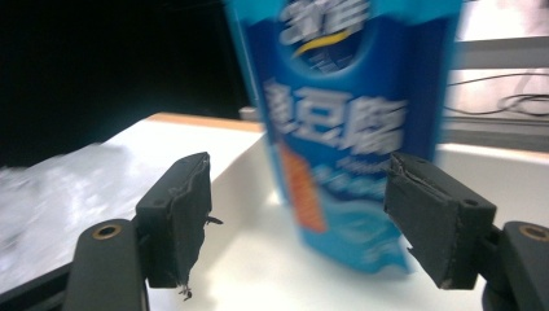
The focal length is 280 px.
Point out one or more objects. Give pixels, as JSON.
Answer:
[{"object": "blue pouch", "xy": [350, 130]}]

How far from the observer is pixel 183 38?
138.5 cm

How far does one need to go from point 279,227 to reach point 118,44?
1380 mm

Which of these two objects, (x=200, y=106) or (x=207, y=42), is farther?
(x=200, y=106)

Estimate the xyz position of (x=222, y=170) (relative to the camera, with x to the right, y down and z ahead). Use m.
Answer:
(-0.051, 0.014, 0.280)

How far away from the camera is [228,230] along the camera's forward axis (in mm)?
302

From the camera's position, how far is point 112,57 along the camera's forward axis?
4.266ft

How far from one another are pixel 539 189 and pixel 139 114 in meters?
1.564

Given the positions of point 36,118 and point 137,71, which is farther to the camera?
point 137,71

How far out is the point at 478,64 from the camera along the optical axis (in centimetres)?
139.4

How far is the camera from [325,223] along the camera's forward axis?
215mm

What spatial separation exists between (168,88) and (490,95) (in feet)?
6.103

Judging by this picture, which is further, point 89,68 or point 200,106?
point 200,106

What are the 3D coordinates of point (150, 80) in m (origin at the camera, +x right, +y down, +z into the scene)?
(-0.654, -0.401, 1.494)

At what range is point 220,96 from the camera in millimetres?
1524

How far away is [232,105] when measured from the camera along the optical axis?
60.29 inches

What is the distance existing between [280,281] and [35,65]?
1.318 metres

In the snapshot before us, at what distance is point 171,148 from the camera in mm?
516
